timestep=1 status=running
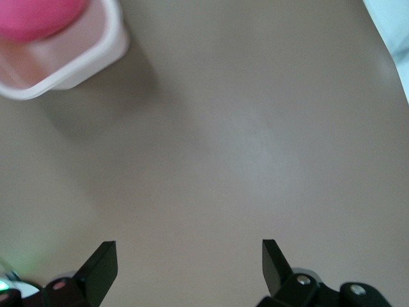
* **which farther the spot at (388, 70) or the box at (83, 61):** The spot at (388, 70).
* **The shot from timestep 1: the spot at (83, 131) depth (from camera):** 21.2 inches.
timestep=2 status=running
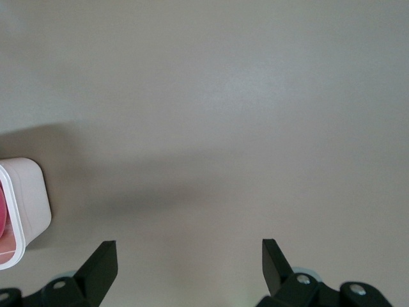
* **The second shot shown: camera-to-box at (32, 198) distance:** 21.8 inches.
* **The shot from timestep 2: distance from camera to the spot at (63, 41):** 22.5 inches.
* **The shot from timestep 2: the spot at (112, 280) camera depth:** 6.0 inches.
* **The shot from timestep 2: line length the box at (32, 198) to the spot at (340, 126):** 28.9 inches.
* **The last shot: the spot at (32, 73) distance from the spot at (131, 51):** 9.7 inches.
